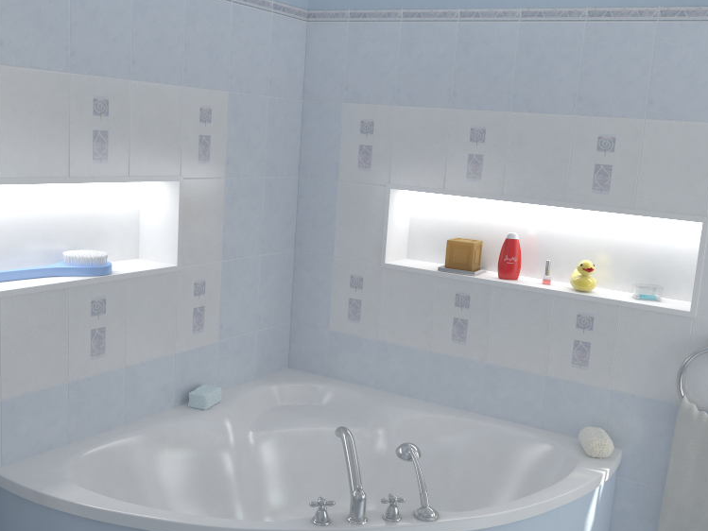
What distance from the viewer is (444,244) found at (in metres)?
3.63

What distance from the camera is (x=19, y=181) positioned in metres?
2.53

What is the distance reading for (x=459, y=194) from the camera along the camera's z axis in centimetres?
335

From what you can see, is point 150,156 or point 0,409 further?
point 150,156

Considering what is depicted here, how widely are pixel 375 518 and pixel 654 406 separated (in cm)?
122

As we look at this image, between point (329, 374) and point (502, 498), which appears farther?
point (329, 374)

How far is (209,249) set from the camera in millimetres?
3308

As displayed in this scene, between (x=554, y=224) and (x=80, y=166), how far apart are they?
1810 mm

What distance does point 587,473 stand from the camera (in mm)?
2858

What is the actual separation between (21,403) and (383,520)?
1192 mm

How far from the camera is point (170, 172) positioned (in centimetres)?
307

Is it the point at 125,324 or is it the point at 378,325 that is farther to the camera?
the point at 378,325

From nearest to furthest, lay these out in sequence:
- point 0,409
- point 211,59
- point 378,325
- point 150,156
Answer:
point 0,409 → point 150,156 → point 211,59 → point 378,325

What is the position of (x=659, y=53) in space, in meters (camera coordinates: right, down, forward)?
(1.06, -0.74, 2.91)

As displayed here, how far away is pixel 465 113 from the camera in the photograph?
3.31m

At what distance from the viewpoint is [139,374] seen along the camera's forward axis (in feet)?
10.1

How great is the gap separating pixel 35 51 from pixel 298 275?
1.62m

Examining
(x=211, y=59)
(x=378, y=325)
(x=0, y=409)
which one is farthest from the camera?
(x=378, y=325)

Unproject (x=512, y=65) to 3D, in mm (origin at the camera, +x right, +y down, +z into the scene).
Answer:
(604, -760, 3194)

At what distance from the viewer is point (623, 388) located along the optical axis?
309cm

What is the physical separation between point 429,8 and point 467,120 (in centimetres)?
48

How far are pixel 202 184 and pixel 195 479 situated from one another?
3.63 ft

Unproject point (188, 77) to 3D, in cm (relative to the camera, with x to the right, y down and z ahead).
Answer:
(-60, -68, 308)
